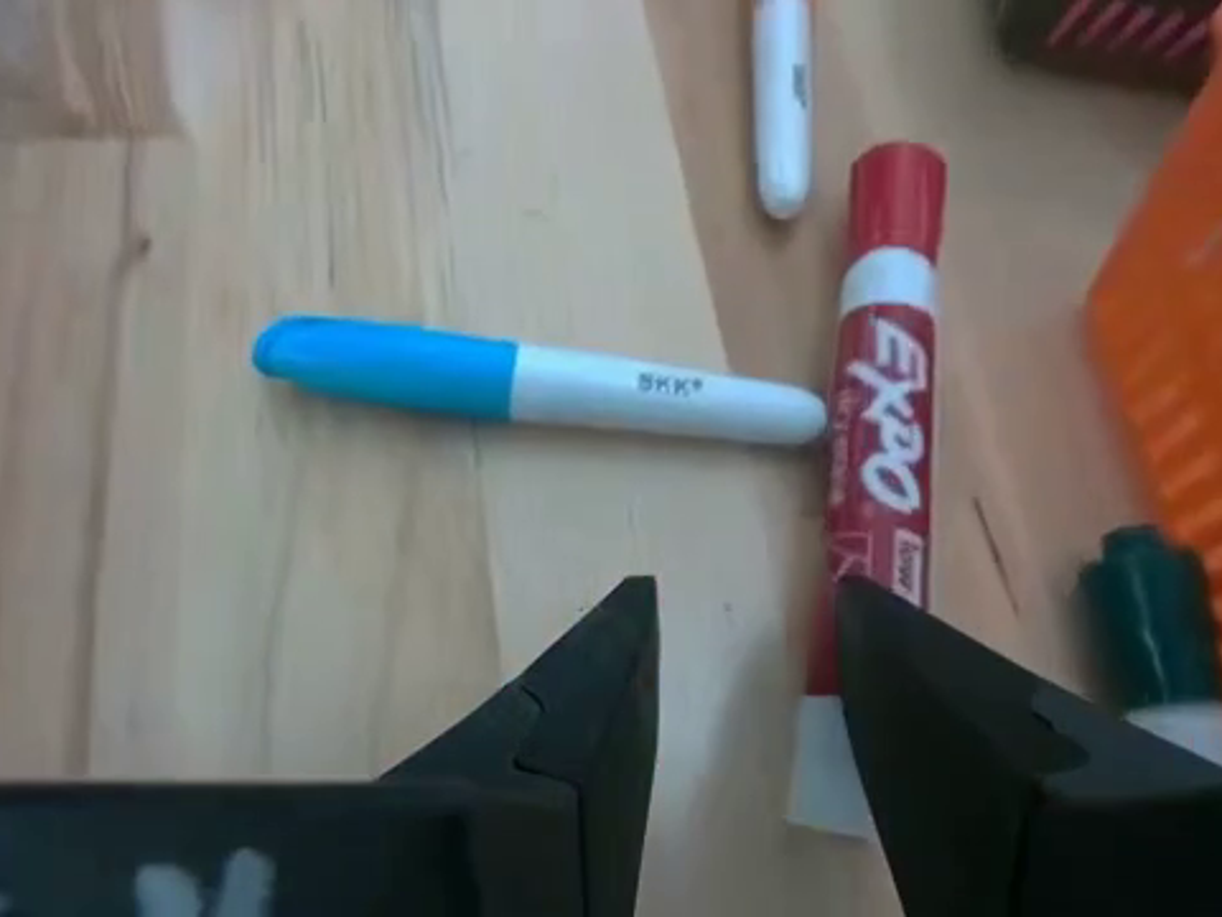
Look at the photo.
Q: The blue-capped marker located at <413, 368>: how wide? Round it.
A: 1 centimeter
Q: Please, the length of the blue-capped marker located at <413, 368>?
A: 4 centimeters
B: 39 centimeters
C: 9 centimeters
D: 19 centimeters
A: C
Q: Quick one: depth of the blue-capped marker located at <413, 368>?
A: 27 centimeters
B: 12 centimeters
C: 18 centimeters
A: B
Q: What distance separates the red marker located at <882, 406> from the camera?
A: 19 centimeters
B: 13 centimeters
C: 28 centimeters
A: B
